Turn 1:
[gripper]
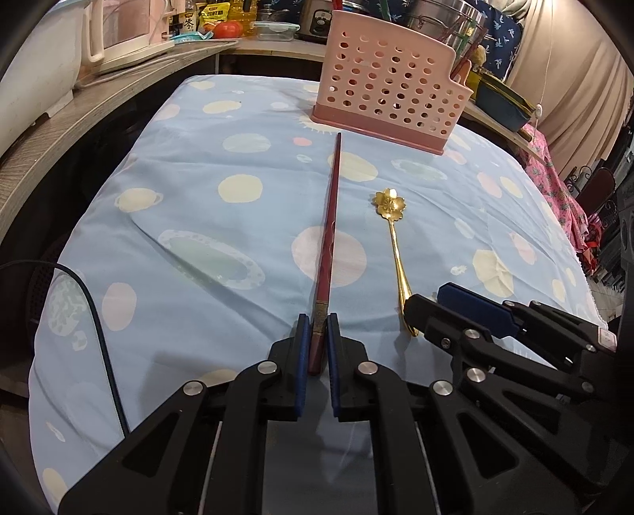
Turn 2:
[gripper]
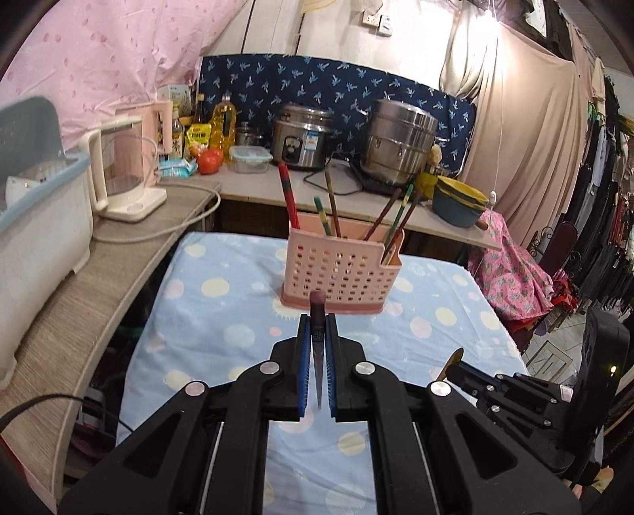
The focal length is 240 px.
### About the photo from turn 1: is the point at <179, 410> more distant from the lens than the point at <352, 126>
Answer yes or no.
no

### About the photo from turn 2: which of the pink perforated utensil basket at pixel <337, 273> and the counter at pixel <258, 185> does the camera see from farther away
the counter

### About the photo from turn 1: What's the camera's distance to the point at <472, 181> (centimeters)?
~25.8 cm

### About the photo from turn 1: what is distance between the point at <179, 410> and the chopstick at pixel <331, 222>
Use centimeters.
~14.2 cm

